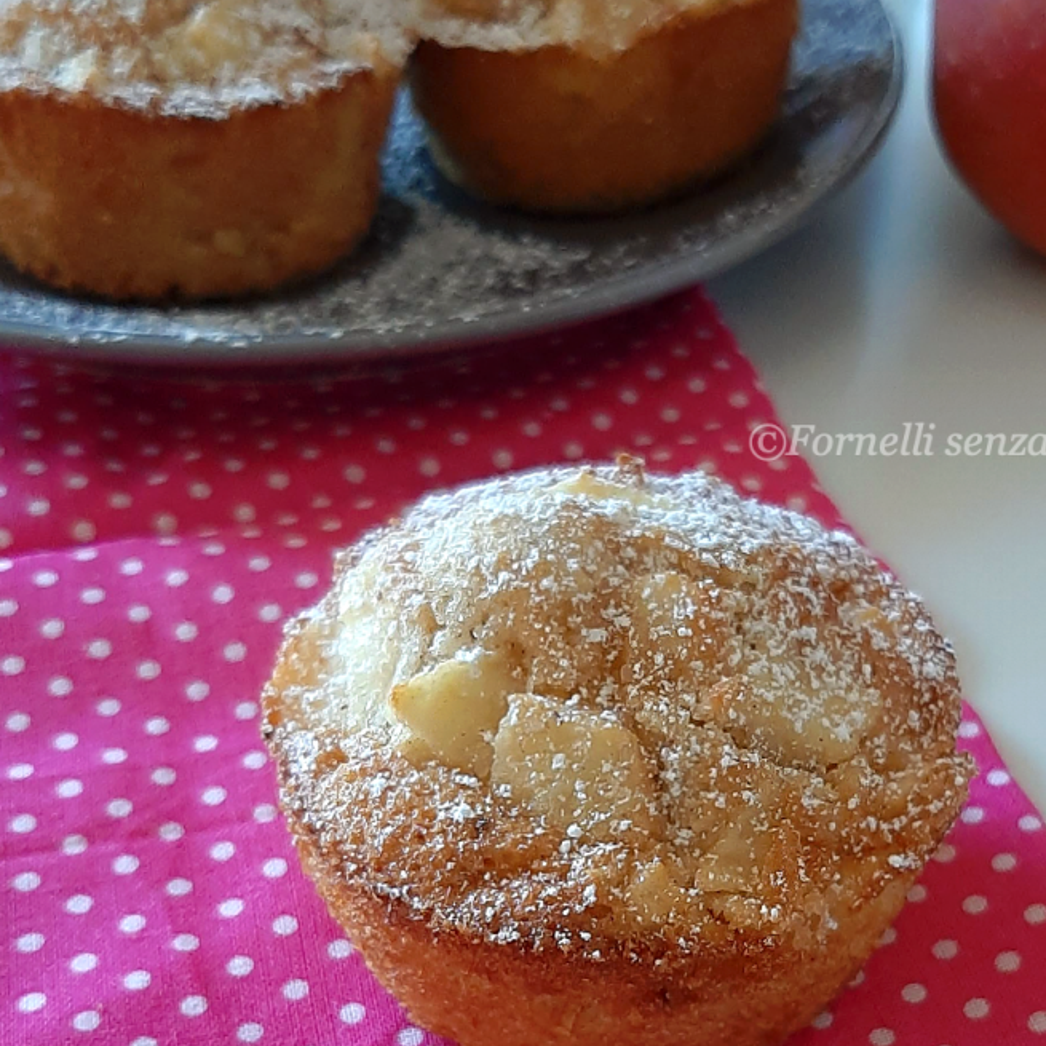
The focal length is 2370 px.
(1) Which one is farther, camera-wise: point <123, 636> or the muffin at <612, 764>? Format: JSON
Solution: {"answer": "point <123, 636>"}
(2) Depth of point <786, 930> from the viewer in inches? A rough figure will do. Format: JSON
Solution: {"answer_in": 9}
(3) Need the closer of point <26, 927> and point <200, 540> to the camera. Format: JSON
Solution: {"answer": "point <26, 927>"}
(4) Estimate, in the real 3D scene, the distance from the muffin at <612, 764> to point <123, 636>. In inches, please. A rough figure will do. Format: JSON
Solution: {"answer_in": 3}
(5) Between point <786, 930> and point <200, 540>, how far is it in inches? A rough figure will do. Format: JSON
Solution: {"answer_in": 4}
